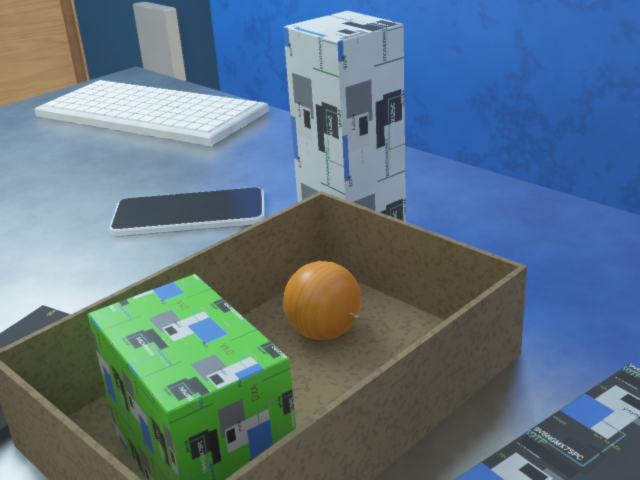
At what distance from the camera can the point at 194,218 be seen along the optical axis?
809 mm

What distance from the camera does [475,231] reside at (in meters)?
0.77

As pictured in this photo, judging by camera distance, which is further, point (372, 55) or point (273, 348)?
point (372, 55)

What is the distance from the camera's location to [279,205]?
2.761 ft

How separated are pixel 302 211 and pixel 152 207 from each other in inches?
8.89

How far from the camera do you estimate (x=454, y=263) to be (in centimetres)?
60.6

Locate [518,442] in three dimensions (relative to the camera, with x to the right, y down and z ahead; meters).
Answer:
(0.122, 0.124, 0.500)

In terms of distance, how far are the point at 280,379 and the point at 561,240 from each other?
1.276 ft

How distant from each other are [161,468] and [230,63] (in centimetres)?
106.1

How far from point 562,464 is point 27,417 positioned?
0.32m

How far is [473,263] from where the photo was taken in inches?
23.34

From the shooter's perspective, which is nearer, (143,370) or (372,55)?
(143,370)

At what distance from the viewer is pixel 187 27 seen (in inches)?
121.29

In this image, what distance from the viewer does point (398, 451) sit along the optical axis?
51.2 centimetres

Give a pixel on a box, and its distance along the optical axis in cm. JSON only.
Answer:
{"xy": [191, 382], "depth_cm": 43.1}

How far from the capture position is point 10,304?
70.4cm

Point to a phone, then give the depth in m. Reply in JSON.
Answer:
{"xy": [188, 212], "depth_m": 0.822}

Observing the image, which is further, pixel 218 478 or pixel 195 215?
pixel 195 215

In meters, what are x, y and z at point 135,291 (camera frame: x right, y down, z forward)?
(-0.130, 0.036, 0.574)
